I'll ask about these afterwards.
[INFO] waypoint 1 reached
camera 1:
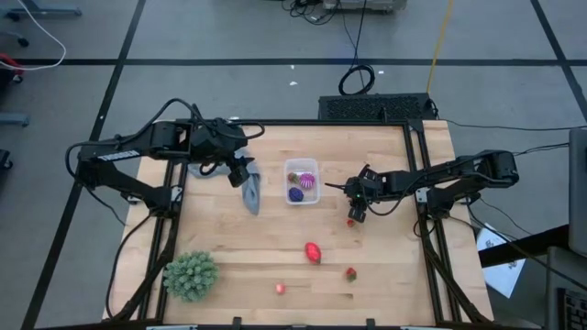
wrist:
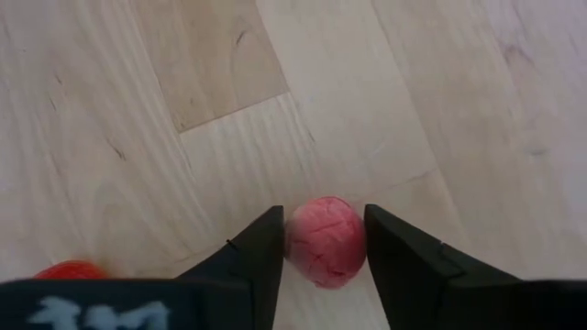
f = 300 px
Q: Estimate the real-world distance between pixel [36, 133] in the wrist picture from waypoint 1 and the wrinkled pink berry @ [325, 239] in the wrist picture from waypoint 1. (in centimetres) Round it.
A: 12
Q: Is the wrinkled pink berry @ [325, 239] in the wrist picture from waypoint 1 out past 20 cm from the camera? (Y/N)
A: N
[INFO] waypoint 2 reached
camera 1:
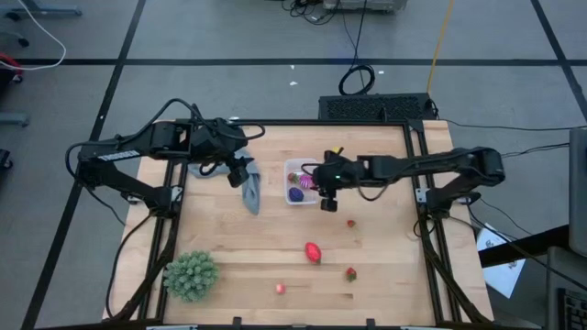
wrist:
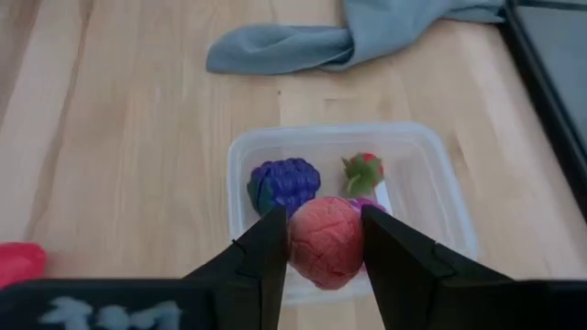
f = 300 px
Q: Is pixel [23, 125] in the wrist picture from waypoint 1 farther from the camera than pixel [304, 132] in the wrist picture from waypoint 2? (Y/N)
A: N
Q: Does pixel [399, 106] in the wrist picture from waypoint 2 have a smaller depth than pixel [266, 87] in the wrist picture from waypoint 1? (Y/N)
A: N
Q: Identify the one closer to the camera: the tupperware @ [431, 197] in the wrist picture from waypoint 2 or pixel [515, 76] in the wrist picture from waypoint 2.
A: tupperware @ [431, 197] in the wrist picture from waypoint 2
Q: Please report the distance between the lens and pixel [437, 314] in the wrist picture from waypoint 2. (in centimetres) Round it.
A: 6
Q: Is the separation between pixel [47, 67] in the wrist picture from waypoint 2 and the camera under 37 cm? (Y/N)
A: Y
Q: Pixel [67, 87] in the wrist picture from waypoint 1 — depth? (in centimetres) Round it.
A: 12
